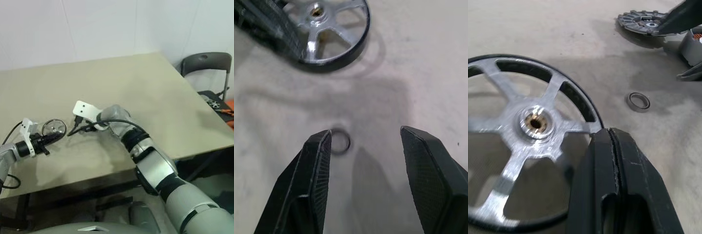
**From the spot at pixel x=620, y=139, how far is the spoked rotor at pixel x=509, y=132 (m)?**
I'd say 0.048 m.

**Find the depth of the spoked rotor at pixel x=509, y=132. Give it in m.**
Roughly 0.084 m.

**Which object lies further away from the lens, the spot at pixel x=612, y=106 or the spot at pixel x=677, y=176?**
I'd go with the spot at pixel x=612, y=106.

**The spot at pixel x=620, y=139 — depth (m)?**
Maybe 0.079 m.

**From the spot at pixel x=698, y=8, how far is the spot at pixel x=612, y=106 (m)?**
~0.119 m

